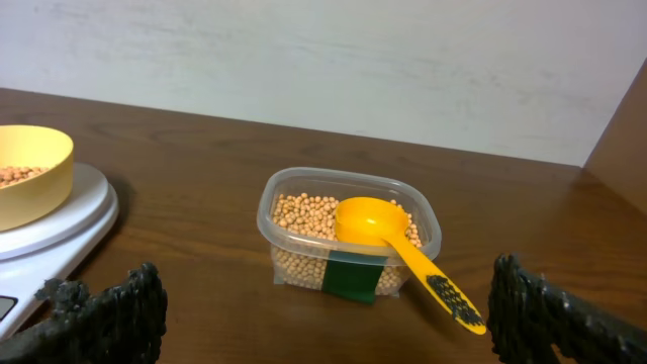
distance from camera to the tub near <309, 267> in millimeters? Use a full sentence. The tub near <309, 267> is at a depth of 275 millimeters.
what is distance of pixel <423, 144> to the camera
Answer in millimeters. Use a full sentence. The camera sees pixel <423, 144> at a depth of 642 millimeters.
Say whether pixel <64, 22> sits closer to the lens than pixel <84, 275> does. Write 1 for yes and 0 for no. 0
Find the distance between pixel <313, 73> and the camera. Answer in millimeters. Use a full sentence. From where the picture was taken, pixel <313, 73> is about 566 millimeters away.
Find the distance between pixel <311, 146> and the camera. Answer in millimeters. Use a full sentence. Looking through the camera, pixel <311, 146> is about 554 millimeters away.
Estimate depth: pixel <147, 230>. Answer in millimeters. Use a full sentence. The estimated depth of pixel <147, 230> from the camera is 338 millimeters.
